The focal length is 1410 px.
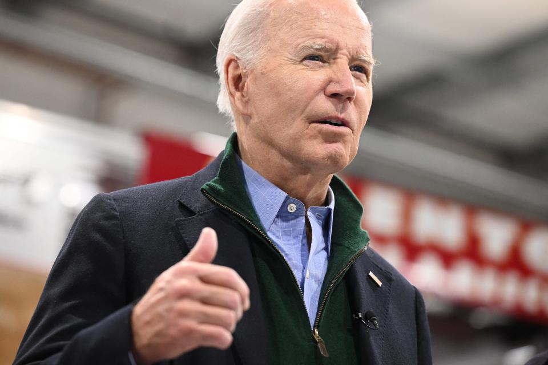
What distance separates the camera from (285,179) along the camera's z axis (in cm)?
324

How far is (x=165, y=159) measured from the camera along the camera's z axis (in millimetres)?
9227

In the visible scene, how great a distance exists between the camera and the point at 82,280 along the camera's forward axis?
2.62m

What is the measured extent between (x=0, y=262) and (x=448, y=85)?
7.72 meters

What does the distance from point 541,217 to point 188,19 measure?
6.77 metres

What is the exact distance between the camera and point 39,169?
8625 mm

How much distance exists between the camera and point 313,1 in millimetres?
3348

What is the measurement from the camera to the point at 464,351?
13977 mm

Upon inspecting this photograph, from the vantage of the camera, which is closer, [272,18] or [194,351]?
[194,351]

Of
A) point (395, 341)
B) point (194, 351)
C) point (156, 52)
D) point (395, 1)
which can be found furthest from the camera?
point (156, 52)

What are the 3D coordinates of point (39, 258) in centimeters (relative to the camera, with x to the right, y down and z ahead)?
(-139, 45, 837)

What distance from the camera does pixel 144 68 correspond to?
12609mm

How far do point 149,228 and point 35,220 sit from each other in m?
5.72

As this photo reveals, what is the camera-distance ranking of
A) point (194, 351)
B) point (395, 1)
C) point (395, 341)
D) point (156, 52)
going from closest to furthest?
1. point (194, 351)
2. point (395, 341)
3. point (395, 1)
4. point (156, 52)

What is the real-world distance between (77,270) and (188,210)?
1.38 feet

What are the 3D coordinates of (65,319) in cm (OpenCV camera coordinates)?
(-38, 25, 256)

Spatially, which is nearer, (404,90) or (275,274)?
(275,274)

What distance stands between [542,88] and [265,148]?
37.6 feet

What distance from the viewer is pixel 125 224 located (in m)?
2.86

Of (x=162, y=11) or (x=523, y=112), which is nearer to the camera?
(x=162, y=11)

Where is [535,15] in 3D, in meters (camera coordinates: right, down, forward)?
(2.19, -1.40, 11.80)

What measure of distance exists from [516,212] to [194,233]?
15.8 metres

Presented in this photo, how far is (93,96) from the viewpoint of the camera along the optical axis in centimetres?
1313
